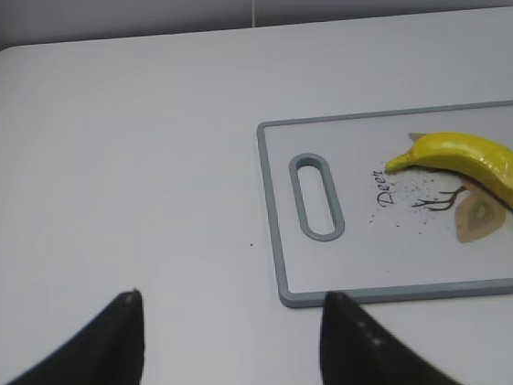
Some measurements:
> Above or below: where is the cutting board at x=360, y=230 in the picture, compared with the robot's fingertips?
above
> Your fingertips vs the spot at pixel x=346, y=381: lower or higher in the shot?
higher
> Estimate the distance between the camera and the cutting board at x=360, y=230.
40 cm
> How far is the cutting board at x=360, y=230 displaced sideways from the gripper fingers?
right by 12 cm
